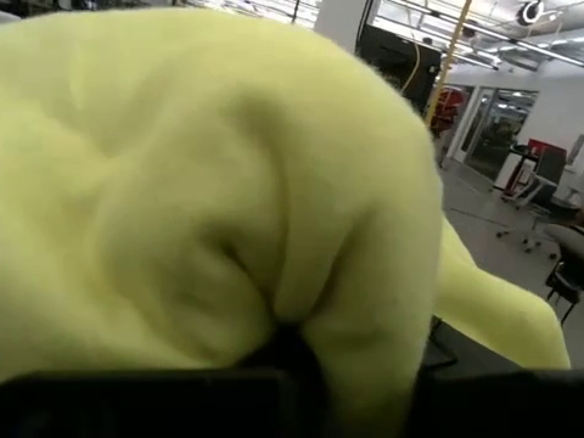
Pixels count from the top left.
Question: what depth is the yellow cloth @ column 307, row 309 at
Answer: 0.06 meters or so.

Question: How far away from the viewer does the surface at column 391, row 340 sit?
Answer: Its depth is about 0.06 meters.

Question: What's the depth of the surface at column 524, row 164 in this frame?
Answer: The camera is 5.17 meters from the surface at column 524, row 164.

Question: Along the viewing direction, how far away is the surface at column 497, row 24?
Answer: About 5.18 meters from the camera.

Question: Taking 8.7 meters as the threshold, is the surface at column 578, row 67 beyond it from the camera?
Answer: nope

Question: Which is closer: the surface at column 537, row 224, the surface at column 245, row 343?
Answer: Going with the surface at column 245, row 343.

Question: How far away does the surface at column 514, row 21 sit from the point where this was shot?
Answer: Maybe 5.10 meters.

